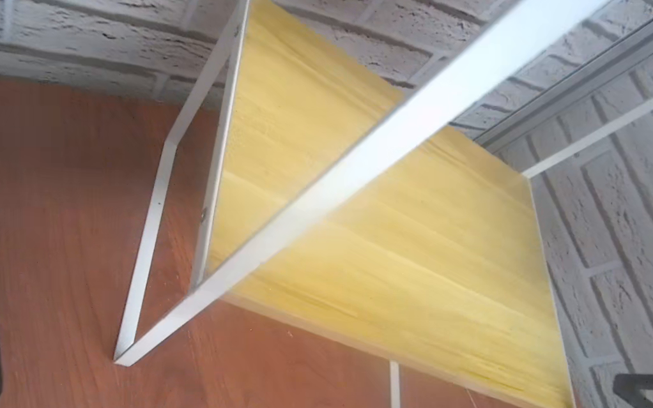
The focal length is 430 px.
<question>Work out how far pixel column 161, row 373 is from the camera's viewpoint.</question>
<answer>29.7 cm</answer>
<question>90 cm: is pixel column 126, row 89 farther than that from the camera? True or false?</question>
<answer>False</answer>
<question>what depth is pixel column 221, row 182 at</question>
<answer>20.5 cm</answer>
